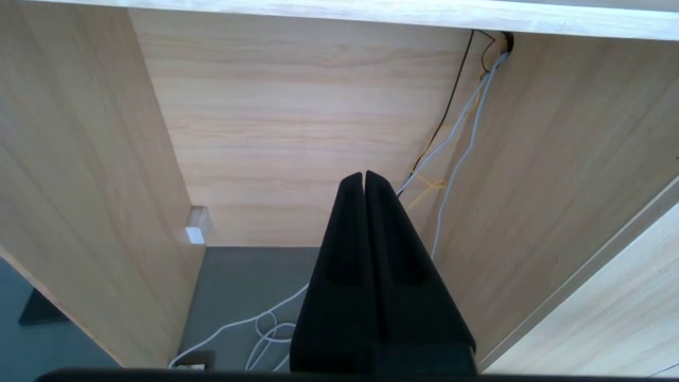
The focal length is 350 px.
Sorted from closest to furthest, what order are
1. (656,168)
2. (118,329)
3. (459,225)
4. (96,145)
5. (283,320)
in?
(656,168) < (96,145) < (118,329) < (459,225) < (283,320)

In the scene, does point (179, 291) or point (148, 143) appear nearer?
point (148, 143)

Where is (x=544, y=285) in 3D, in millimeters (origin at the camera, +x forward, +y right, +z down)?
(607, 344, 141)

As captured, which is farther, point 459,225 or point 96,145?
point 459,225

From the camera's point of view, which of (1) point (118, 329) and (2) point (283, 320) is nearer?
(1) point (118, 329)

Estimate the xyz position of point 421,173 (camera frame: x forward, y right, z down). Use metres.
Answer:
(1.004, 0.223, -0.083)

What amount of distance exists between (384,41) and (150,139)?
0.556 meters

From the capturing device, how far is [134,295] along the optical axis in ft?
2.446

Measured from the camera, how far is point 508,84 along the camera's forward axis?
721mm

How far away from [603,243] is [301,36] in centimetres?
64.6

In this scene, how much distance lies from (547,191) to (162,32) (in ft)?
2.592

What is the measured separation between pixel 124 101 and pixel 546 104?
0.779m

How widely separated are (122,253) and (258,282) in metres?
0.505

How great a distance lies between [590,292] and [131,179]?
0.848 metres

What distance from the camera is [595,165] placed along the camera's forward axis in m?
0.510

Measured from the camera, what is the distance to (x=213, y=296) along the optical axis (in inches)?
43.41

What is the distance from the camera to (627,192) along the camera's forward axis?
1.526 ft

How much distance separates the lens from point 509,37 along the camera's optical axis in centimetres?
71.2

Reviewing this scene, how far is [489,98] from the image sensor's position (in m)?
0.787

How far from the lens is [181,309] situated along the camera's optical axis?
3.317 ft

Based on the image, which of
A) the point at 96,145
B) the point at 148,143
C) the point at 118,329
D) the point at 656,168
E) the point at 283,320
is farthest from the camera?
the point at 283,320

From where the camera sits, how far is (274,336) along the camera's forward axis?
104.3cm

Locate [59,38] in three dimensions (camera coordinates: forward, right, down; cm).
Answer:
(51.0, -41.5, -24.1)
